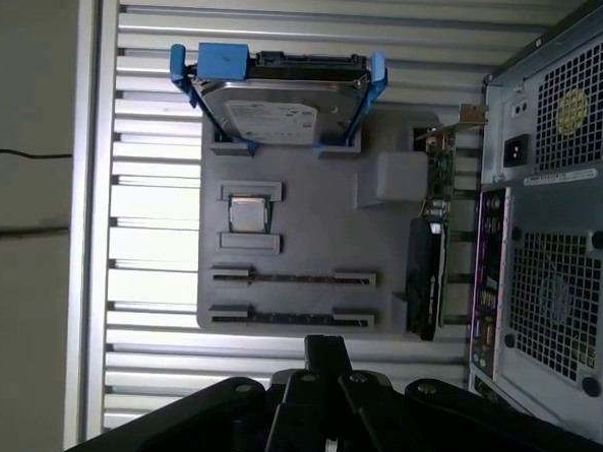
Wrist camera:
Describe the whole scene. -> A grey fixture on a ribbed metal worktop holds a hard drive with blue rails, a square processor chip, two long thin modules and circuit boards. A metal computer case with mesh vents stands on the right. A black gripper reaches in from the bottom edge.
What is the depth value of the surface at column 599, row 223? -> 0.224 m
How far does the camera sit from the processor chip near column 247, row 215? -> 0.356 m
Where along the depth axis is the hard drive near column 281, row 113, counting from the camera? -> 0.266 m
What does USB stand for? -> Universal Serial Bus
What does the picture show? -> A black gripper is above a grey fixture holding computer parts, with a computer case to the right.
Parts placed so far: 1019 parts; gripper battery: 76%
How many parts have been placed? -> 1019 parts have been placed so far.
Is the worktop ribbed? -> Yes, the metal worktop is ribbed.
